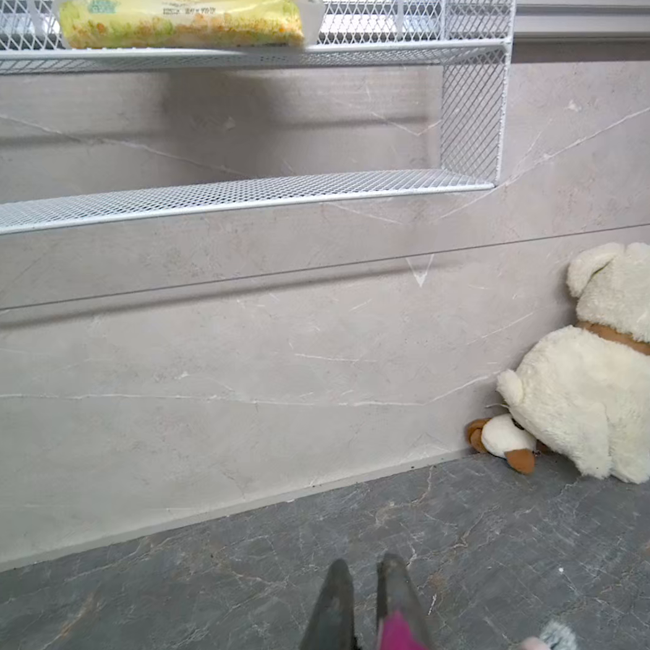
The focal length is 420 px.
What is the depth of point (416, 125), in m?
0.40
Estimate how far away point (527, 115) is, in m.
0.42
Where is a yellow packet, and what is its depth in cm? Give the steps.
Position in the image: (187, 22)
Endpoints: (59, 23), (302, 23)
Apparent size = 302 - 59 = 243 px
Physical size ≈ 12.0 cm
Distance = focal length · physical size / apparent size = 420 · 12.0 / 243 = 20.7 cm
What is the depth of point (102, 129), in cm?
33.2
